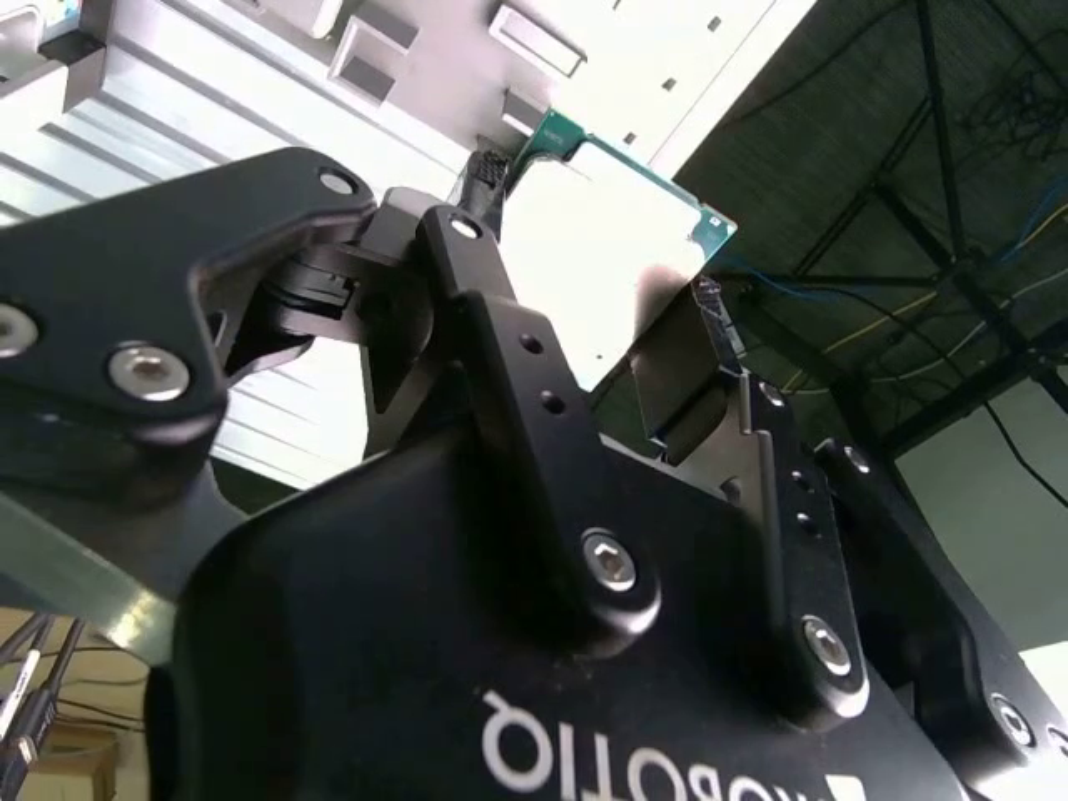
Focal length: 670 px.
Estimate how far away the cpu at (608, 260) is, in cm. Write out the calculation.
Actual size ≈ 4.6 cm
Opposite edges: (515, 177), (660, 306)
Size in the image = √((660 - 515)² + (306 - 177)²) = 194 px
Distance = focal length · actual size / size in the image = 670 · 4.6 / 194 = 15.9 cm
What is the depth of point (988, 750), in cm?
8.8
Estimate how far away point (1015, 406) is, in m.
1.191
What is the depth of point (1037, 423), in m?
1.150
